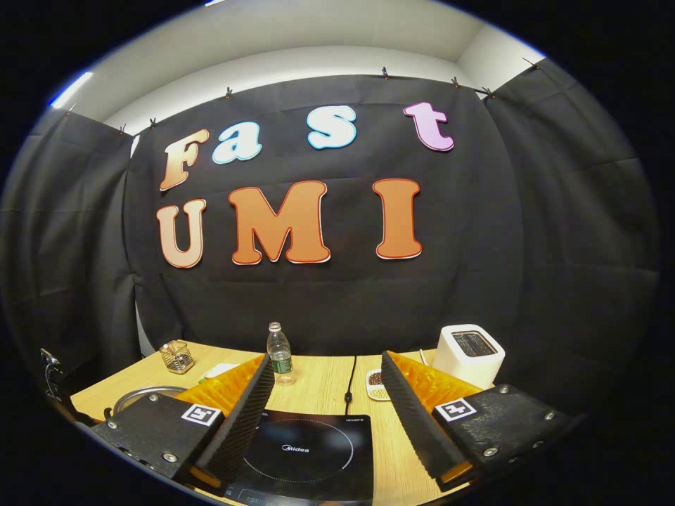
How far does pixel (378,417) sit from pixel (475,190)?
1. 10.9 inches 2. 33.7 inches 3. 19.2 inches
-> 2. 33.7 inches
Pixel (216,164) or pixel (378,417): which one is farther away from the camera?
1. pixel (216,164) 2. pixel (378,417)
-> 1. pixel (216,164)
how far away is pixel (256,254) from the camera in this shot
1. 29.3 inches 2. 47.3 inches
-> 1. 29.3 inches
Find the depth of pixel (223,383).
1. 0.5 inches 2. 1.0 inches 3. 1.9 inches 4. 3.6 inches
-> 4. 3.6 inches
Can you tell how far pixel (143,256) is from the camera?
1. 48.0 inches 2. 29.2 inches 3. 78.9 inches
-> 2. 29.2 inches
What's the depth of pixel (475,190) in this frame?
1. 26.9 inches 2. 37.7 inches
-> 1. 26.9 inches
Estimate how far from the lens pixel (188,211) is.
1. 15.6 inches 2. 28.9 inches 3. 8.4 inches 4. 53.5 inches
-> 2. 28.9 inches
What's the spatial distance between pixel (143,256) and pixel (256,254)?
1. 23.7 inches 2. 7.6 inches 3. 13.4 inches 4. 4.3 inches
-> 1. 23.7 inches
